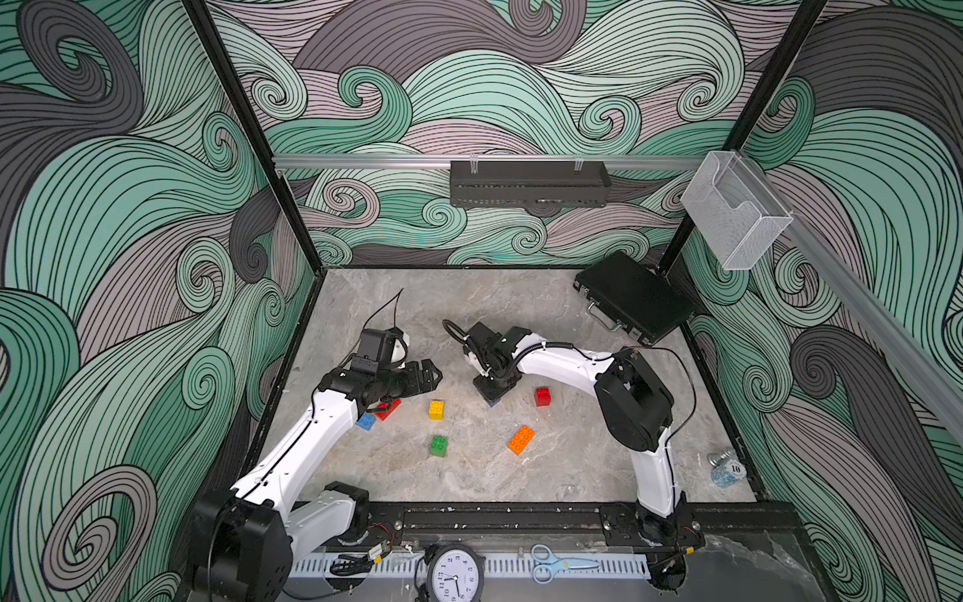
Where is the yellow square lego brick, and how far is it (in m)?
(437, 409), 0.880 m
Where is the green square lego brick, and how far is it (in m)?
(438, 445), 0.822 m
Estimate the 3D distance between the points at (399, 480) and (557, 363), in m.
0.480
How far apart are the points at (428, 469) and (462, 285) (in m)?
0.570
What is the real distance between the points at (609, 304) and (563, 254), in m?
0.260
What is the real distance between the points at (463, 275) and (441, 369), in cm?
35.8
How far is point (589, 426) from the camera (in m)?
0.886
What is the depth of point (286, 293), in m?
1.095
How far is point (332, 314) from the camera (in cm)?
111.8
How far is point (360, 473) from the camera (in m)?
0.820
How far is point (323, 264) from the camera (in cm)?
127.8
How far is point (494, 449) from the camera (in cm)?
85.6
